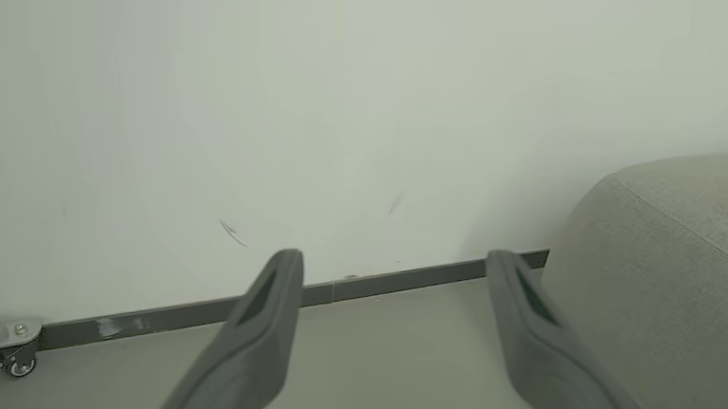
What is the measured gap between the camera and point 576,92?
0.79 m

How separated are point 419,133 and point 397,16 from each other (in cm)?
18.4

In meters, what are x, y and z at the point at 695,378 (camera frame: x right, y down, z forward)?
(0.379, 0.199, 0.478)

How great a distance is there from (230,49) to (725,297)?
667 millimetres

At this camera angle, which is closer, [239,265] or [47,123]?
[47,123]

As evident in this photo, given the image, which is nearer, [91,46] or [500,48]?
[91,46]

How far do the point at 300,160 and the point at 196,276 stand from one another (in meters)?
0.27

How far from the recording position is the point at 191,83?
642 millimetres

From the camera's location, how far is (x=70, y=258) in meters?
0.72

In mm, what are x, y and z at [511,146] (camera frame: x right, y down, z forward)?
(266, -103, 815)

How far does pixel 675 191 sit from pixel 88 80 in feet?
2.51

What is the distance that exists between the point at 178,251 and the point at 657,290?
69.7 cm

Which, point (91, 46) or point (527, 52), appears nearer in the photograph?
point (91, 46)

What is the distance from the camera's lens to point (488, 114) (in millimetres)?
772

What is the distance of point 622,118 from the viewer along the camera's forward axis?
0.84m

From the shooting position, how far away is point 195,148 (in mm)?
686

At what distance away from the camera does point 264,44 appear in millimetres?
639

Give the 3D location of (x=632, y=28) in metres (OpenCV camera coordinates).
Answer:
(0.453, -0.298, 0.750)

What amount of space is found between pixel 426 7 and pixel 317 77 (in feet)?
0.60

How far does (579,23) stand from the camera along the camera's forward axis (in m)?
0.72

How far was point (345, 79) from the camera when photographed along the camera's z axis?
27.08 inches
